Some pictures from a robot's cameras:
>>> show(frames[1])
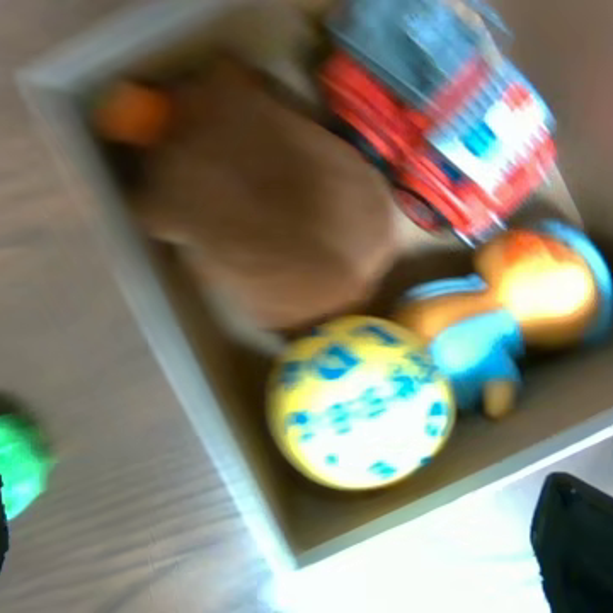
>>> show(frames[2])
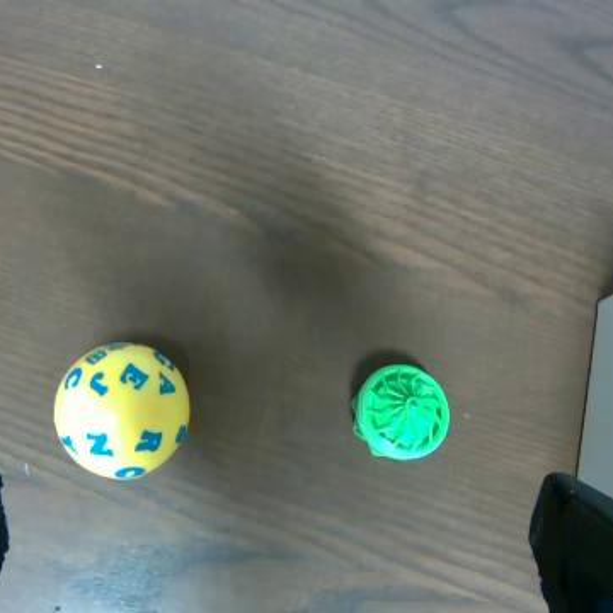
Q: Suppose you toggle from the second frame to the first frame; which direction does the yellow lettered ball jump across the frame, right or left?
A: right
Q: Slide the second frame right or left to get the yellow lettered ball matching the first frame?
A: right
